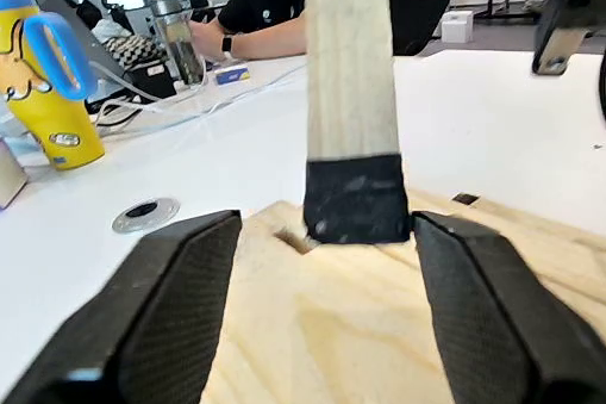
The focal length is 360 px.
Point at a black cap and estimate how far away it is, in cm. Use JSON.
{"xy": [354, 197], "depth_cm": 10.9}
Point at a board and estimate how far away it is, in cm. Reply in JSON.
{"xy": [325, 361], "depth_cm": 15.2}
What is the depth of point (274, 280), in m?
0.20
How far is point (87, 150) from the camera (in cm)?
49.3
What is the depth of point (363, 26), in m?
0.12
